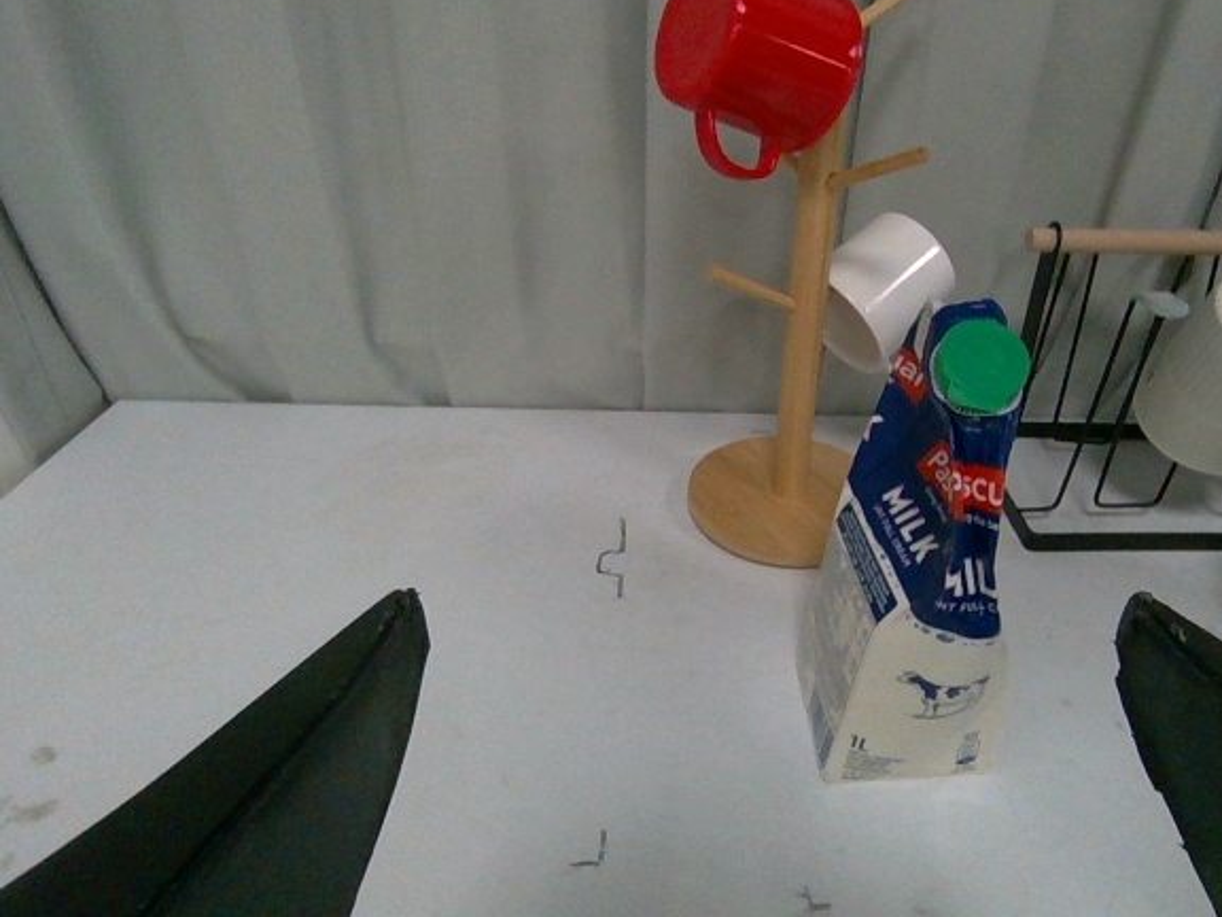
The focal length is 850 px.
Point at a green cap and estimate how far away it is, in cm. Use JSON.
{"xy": [983, 364], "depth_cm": 28.1}
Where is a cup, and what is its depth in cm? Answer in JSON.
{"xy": [756, 47], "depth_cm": 35.7}
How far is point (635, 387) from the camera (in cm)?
62.9
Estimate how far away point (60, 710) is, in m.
0.402
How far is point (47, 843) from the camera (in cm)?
34.3
